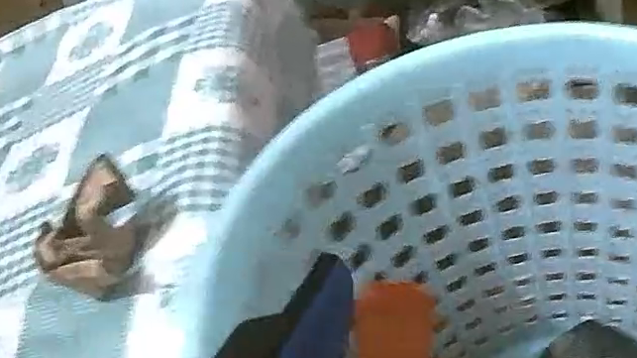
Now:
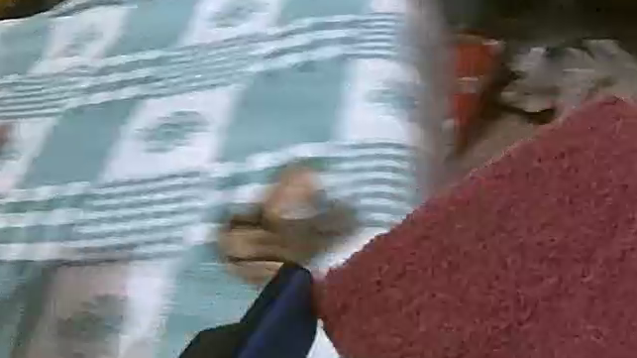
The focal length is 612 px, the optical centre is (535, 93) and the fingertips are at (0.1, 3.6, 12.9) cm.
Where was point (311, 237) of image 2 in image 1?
[132, 232]
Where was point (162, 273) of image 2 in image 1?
[23, 300]
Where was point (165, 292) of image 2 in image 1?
[24, 317]
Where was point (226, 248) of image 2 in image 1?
[40, 259]
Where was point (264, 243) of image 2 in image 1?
[74, 246]
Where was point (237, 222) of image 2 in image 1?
[52, 233]
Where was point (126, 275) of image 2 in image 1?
out of view
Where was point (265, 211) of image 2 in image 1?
[75, 215]
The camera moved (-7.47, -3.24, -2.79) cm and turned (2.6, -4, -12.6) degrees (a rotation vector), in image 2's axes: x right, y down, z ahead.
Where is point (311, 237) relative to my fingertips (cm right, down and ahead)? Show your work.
In image 1: (132, 232)
Lens distortion: too large to triangulate
Estimated depth ≈ 26.3 cm
Right of the camera ≈ -10.3 cm
Down from the camera ≈ 6.6 cm
From the fingertips = (right, down, depth) − fingertips = (-10.3, 6.6, 26.3) − (0.1, 3.6, 12.9) = (-10.4, 3.0, 13.4) cm
If I closed now, would that point be between the fingertips? no
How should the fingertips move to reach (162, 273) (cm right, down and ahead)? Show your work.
In image 1: (23, 300)
Lens distortion: too large to triangulate
Estimated depth ≈ 25.2 cm
Right of the camera ≈ -18.4 cm
Down from the camera ≈ 8.9 cm
From the fingertips = (right, down, depth) − fingertips = (-18.4, 8.9, 25.2) − (0.1, 3.6, 12.9) = (-18.5, 5.3, 12.3) cm
If I closed now, would that point be between the fingertips? no
